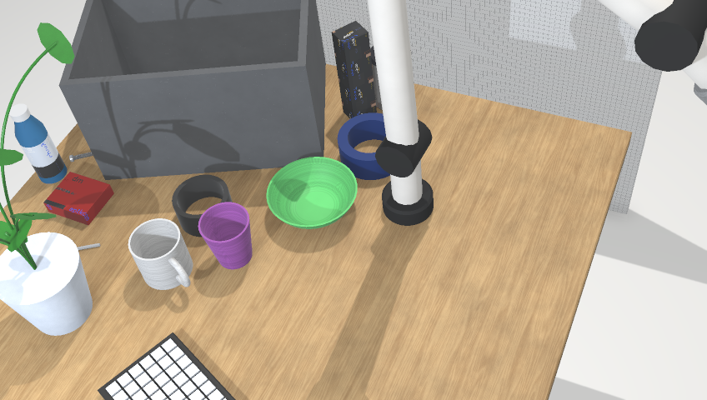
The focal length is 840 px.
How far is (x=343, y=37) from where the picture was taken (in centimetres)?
134.3

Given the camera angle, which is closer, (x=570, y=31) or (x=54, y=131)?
(x=570, y=31)

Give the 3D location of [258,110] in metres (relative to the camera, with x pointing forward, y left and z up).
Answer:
(1.320, 0.149, 0.141)

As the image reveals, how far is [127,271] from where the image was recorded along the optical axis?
1313 mm

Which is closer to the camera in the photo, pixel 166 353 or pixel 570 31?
pixel 166 353

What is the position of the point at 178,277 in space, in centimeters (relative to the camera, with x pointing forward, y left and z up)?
(126.6, 26.6, -11.8)

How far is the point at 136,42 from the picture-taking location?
152.8 centimetres

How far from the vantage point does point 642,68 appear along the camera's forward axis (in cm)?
171.7

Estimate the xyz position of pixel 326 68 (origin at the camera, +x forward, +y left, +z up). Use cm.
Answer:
(157.5, 5.1, 24.7)

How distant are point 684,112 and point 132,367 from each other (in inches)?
66.40

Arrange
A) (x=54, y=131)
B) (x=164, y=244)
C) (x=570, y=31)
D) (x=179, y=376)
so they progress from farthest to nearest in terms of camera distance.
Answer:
1. (x=54, y=131)
2. (x=570, y=31)
3. (x=164, y=244)
4. (x=179, y=376)

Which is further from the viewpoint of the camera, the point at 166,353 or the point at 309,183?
the point at 309,183

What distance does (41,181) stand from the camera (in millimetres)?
1457

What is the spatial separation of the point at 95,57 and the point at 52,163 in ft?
0.644

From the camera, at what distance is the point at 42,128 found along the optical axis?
1382mm

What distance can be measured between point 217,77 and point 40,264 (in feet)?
1.227

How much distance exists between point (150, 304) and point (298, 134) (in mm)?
356

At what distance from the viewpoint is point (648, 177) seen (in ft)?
6.970

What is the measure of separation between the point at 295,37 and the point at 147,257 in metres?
0.491

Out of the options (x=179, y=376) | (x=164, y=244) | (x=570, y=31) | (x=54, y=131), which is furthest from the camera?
(x=54, y=131)

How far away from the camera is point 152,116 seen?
132.7 centimetres

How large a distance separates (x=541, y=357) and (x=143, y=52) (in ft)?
2.961

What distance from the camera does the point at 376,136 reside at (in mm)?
1437
